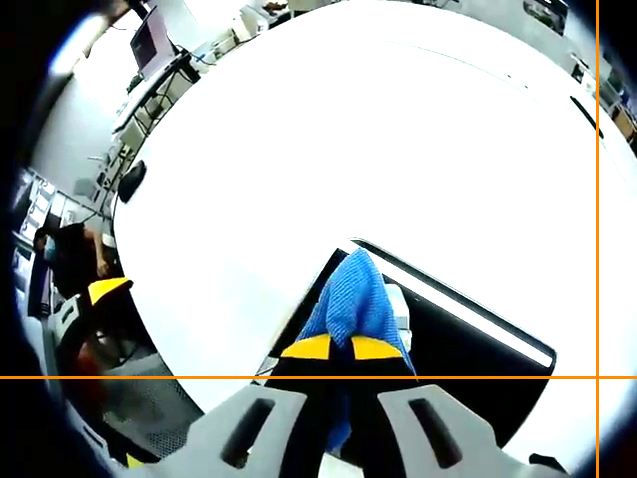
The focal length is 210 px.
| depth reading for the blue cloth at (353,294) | 107 millimeters. |
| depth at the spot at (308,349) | 85 millimeters. |
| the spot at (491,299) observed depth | 117 millimeters. |
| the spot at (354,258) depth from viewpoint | 118 millimeters. |
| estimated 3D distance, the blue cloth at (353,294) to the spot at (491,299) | 110 millimeters. |
